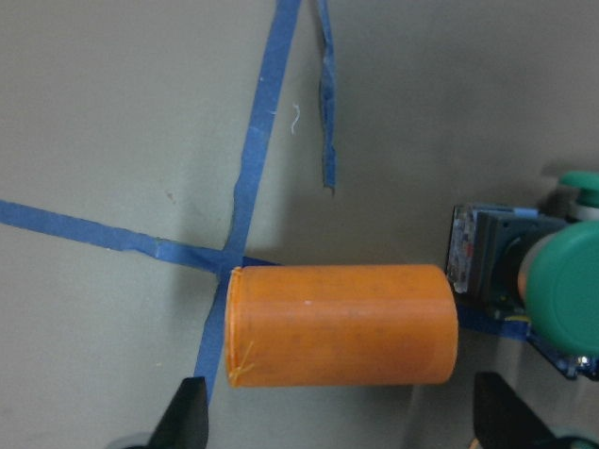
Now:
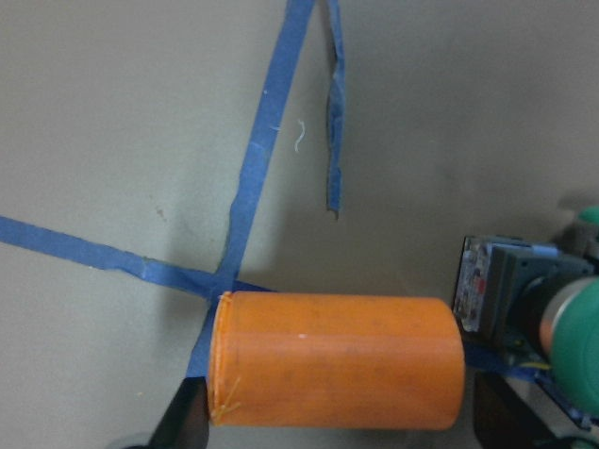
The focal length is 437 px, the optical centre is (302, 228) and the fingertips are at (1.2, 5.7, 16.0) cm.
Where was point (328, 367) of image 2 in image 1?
[333, 329]
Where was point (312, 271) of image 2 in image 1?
[314, 245]
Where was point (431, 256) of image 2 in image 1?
[424, 226]
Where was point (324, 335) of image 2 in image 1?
[328, 301]
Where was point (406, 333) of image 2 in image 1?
[402, 296]
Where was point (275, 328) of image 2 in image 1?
[283, 297]
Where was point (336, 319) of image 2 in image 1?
[338, 287]
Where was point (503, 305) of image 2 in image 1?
[488, 264]
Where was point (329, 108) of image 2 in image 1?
[321, 90]
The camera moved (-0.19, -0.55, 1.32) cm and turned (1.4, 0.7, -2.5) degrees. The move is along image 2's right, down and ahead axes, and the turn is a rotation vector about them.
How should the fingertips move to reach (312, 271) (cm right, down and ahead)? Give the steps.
In image 1: (314, 245)
Lens distortion: small
With the camera's turn undone = (314, 245) rotated by (-1.4, -0.7, 2.5) degrees = (308, 256)
Disparity in y = 256 - 271 = -15 px
Pixels from centre = 256 - 228 = 28 px
Depth = (focal length · move down - pixels from centre · move ahead) / disparity = (437 · (-0.55) - 28 · 1.32) / (-15) = (-240.35 - 36.96) / (-15) = -277.31 / (-15) = 18.5 cm
Right of the camera = (x - centre x) · depth / focal length = (312 - 302) · 18.5 / 437 = 0.4 cm
Down from the camera = (y - centre y) · depth / focal length = (271 - 228) · 18.5 / 437 = 1.8 cm
Offset = (right, down, depth) - fingertips = (0.4, 1.8, 18.5) - (1.2, 5.7, 16.0) = (-0.8, -3.9, 2.5) cm
Is that point where the fingertips would close? no
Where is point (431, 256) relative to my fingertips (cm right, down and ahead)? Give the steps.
In image 1: (424, 226)
Lens distortion: small
With the camera's turn undone = (424, 226) rotated by (-1.4, -0.7, 2.5) degrees = (418, 242)
Disparity in y = 242 - 256 = -14 px
Pixels from centre = 242 - 228 = 14 px
Depth = (focal length · move down - pixels from centre · move ahead) / disparity = (437 · (-0.55) - 14 · 1.32) / (-14) = (-240.35 - 18.48) / (-14) = -258.83 / (-14) = 18.5 cm
Right of the camera = (x - centre x) · depth / focal length = (431 - 302) · 18.5 / 437 = 5.5 cm
Down from the camera = (y - centre y) · depth / focal length = (256 - 228) · 18.5 / 437 = 1.2 cm
Offset = (right, down, depth) - fingertips = (5.5, 1.2, 18.5) - (1.2, 5.7, 16.0) = (4.3, -4.5, 2.5) cm
Is that point where the fingertips would close? no
